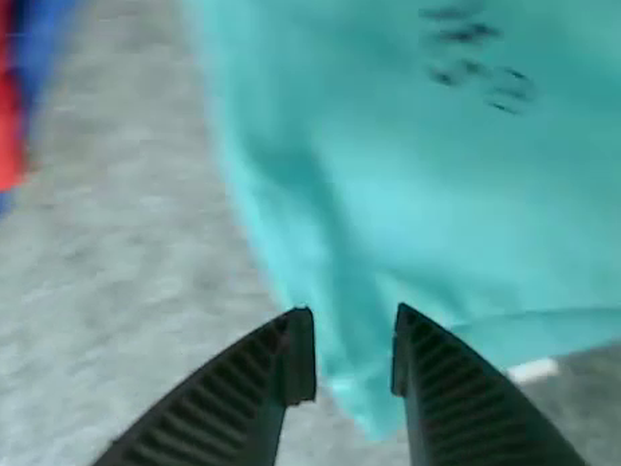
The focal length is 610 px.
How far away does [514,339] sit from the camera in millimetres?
198

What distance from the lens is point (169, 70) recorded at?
18.0 centimetres

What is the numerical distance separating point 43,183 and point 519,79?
0.147m

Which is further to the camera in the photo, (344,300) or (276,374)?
(344,300)

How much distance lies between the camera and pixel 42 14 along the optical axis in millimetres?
178

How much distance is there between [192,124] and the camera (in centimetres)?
18.3

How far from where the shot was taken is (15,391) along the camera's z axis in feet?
0.714

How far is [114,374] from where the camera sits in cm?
21.2

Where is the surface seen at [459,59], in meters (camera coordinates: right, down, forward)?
(0.043, -0.050, 0.175)

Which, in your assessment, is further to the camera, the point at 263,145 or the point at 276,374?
the point at 263,145

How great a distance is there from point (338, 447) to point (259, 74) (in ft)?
0.433

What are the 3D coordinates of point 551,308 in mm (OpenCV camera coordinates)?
(77, 24, 191)

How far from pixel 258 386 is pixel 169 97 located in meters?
0.105

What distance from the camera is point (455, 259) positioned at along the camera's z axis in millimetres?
188

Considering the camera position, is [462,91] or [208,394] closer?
[208,394]

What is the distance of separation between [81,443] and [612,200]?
0.197 metres

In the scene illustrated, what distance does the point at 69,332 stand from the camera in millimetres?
207

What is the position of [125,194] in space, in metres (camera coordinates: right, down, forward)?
(-0.057, -0.012, 0.191)

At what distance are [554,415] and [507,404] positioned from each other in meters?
0.130

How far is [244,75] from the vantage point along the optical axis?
0.177 metres

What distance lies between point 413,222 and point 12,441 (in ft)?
0.535
